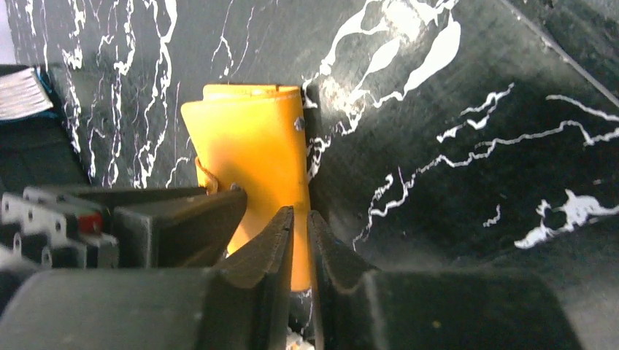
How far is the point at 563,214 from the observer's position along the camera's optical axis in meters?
0.094

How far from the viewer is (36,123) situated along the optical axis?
0.427m

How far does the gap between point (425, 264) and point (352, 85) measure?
80mm

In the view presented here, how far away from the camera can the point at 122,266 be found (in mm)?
111

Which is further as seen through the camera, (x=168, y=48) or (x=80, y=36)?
(x=80, y=36)

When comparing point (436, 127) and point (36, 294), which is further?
point (436, 127)

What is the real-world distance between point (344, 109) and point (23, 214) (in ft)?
0.410

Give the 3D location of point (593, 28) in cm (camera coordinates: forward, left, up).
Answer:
(8.7, -8.1, 4.2)

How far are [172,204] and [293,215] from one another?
0.174 ft

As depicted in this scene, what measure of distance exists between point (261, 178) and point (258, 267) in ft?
0.279

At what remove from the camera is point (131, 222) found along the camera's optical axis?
0.350ft

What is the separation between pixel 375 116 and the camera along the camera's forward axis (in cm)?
12.6

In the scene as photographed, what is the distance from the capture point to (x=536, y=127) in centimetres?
9.3

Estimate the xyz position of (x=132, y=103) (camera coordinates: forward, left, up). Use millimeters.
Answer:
(274, 150, 65)

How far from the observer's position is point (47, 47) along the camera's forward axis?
15.41 inches

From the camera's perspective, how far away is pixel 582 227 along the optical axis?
0.093 meters

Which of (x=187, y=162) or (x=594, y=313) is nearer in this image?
(x=594, y=313)

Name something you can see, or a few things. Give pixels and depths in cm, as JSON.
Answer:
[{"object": "card holder", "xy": [252, 146], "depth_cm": 15.6}]
